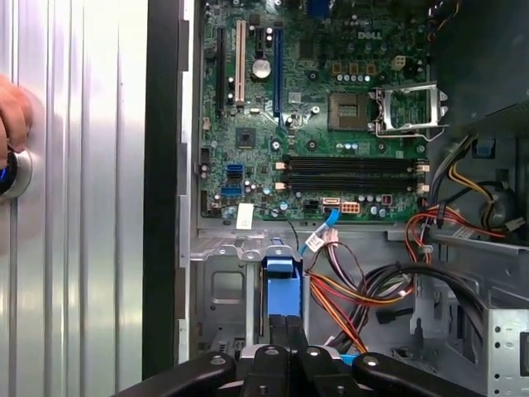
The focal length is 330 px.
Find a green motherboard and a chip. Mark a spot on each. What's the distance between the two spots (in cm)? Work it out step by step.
Green motherboard: pixel (293, 68), depth ≈ 35.2 cm
Chip: pixel (348, 107), depth ≈ 35.3 cm
Difference across the image ≈ 7.4 cm
Depth difference = 35.3 - 35.2 = 0.1 cm
Straight-line distance = sqrt(difference across the image^2 + depth difference^2) = sqrt(7.4^2 + 0.1^2) = 7.4 cm
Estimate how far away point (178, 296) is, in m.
0.199
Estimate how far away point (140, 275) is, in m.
0.367
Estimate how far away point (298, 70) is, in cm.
35.3
